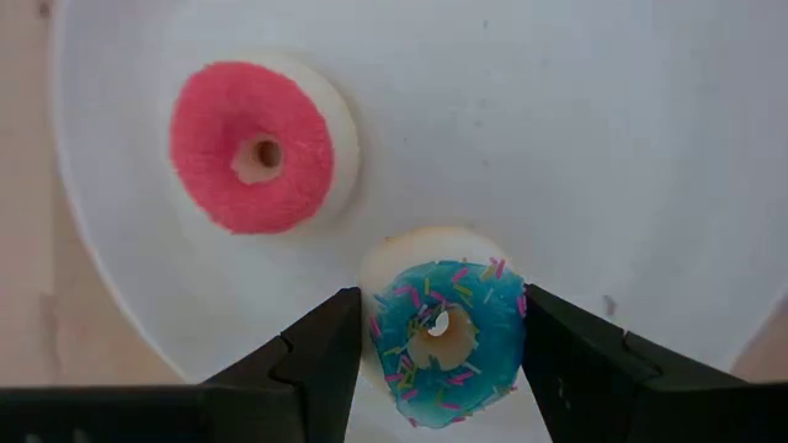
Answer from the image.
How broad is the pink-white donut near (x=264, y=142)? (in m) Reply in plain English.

For the pink-white donut near (x=264, y=142), the width is 0.05 m.

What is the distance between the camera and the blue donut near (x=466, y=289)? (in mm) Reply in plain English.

The estimated depth of the blue donut near (x=466, y=289) from the camera is 93 mm.

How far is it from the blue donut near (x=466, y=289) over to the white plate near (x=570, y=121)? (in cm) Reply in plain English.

The straight-line distance between the blue donut near (x=466, y=289) and the white plate near (x=570, y=121) is 6 cm.

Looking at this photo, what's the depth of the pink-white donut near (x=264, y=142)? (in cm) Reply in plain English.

The z-distance from the camera to the pink-white donut near (x=264, y=142) is 11 cm.

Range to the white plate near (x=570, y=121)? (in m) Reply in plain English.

The z-distance from the camera to the white plate near (x=570, y=121) is 0.12 m.

